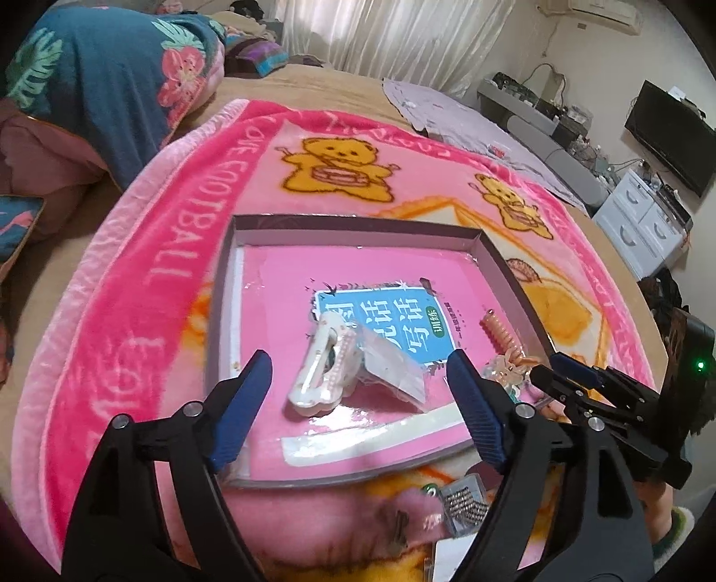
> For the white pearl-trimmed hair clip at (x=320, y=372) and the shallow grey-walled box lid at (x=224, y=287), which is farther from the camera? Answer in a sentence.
The shallow grey-walled box lid is further.
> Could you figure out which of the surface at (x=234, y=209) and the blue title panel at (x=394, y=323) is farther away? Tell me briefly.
Probably the surface at (x=234, y=209).
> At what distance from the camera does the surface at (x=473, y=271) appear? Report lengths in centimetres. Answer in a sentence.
The camera is 32.9 centimeters from the surface at (x=473, y=271).
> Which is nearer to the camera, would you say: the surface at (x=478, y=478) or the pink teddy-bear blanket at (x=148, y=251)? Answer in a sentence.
The surface at (x=478, y=478) is nearer the lens.
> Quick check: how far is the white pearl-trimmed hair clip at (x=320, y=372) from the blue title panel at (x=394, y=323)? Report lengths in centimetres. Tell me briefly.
Roughly 9.4 centimeters.
